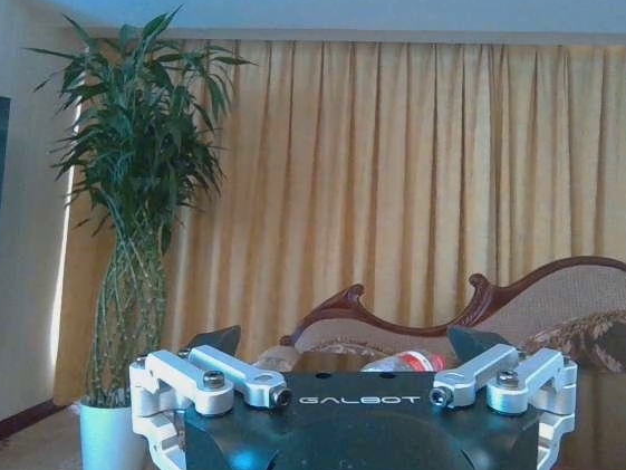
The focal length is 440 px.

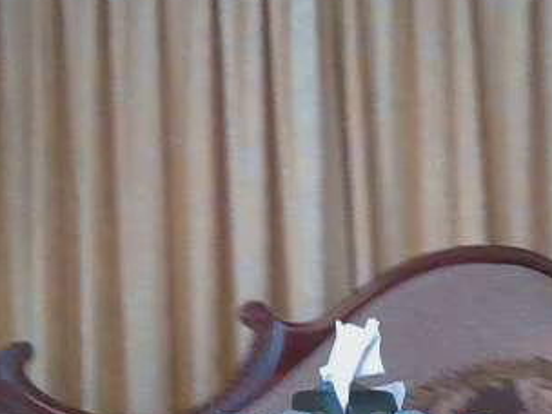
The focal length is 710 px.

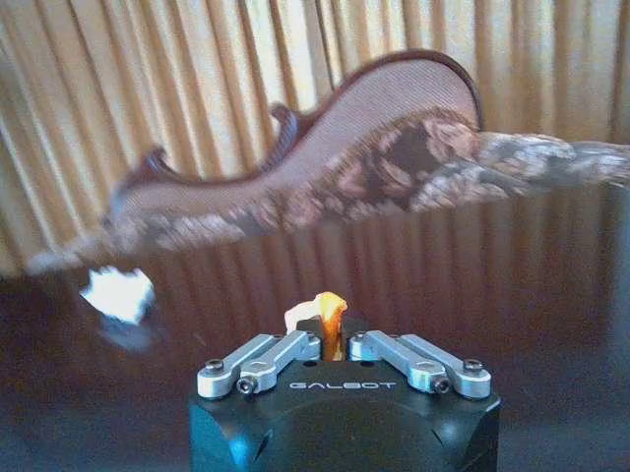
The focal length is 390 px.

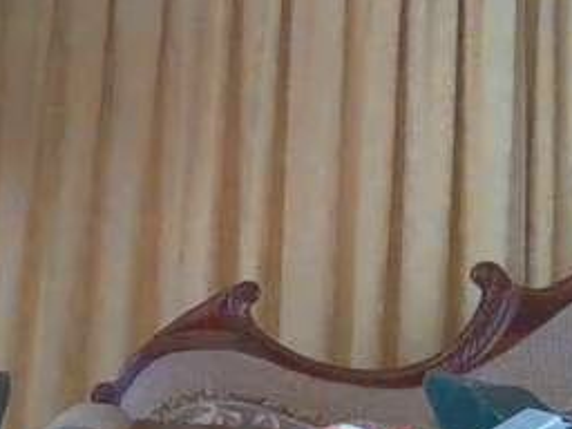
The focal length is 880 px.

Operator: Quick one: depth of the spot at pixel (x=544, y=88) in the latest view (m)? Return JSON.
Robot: {"estimate_m": 2.63}
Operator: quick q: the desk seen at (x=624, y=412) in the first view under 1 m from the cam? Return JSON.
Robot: {"estimate": true}
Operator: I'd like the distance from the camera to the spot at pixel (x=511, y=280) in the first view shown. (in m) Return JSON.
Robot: {"estimate_m": 2.48}
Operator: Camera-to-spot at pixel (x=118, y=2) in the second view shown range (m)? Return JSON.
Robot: {"estimate_m": 2.21}
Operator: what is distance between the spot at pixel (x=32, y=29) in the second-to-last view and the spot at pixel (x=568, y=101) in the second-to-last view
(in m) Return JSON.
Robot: {"estimate_m": 2.82}
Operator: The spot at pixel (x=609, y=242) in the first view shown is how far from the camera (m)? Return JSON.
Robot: {"estimate_m": 2.45}
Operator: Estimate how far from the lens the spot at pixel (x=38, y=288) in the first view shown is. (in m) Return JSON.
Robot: {"estimate_m": 2.52}
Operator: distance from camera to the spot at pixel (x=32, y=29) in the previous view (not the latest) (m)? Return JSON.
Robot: {"estimate_m": 1.97}
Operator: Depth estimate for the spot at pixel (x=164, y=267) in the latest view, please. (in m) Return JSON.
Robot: {"estimate_m": 2.58}
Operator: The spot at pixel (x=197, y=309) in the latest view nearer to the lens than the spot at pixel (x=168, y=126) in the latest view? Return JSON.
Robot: {"estimate": true}
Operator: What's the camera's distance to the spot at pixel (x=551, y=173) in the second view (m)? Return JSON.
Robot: {"estimate_m": 2.11}
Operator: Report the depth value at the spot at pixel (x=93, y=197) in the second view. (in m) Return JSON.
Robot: {"estimate_m": 2.18}
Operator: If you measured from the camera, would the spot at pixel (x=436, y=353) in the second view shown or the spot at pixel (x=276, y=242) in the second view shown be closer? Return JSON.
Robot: {"estimate": "spot at pixel (x=436, y=353) in the second view shown"}
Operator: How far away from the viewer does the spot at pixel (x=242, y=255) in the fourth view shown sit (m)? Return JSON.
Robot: {"estimate_m": 2.58}
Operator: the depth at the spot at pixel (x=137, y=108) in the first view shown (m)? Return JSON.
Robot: {"estimate_m": 1.95}
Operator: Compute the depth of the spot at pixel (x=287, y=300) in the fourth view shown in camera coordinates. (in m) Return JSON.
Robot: {"estimate_m": 2.58}
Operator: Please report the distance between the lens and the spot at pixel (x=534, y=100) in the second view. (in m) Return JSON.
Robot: {"estimate_m": 2.13}
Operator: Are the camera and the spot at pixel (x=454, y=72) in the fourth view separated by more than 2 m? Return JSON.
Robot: {"estimate": true}
